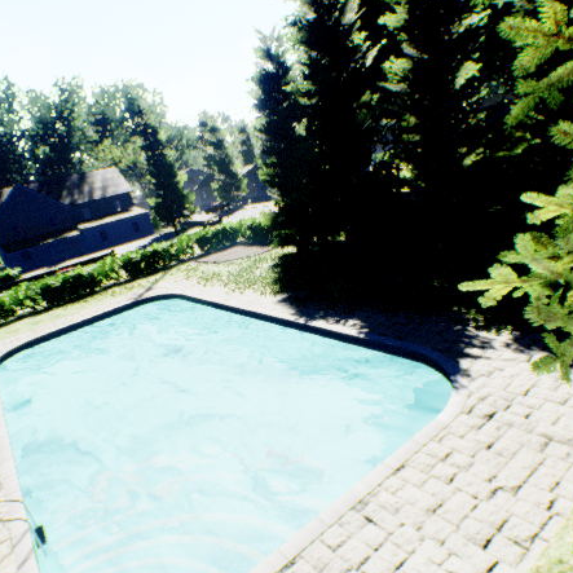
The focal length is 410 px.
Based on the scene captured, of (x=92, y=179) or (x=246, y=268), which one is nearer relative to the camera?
(x=246, y=268)

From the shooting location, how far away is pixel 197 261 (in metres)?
32.1

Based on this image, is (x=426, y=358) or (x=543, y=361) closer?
(x=543, y=361)

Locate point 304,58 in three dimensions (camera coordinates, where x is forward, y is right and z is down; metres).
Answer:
(21.83, 0.78, -11.08)

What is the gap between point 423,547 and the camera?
5735mm

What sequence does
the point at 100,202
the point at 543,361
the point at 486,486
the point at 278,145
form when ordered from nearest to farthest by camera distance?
the point at 543,361
the point at 486,486
the point at 278,145
the point at 100,202

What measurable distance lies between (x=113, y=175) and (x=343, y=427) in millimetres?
66743

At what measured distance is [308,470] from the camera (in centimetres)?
1061

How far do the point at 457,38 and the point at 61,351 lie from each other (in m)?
23.0

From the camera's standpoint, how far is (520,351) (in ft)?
34.1

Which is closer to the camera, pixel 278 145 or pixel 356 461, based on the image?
pixel 356 461

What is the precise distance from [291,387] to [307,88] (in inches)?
555

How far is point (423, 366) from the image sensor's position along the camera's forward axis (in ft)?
37.4

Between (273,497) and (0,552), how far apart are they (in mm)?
5637

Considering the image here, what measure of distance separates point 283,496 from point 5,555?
5.75 meters

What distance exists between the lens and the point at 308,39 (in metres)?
20.7

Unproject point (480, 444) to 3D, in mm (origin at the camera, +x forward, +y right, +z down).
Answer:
(7558, 3506, 2917)

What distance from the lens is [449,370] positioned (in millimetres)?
10083

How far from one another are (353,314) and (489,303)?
9438mm

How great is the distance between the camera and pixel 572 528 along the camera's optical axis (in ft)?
18.7

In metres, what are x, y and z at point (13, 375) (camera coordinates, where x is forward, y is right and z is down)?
(19.51, -13.76, 4.54)

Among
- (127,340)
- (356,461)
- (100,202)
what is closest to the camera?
(356,461)

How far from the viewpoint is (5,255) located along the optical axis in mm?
55803
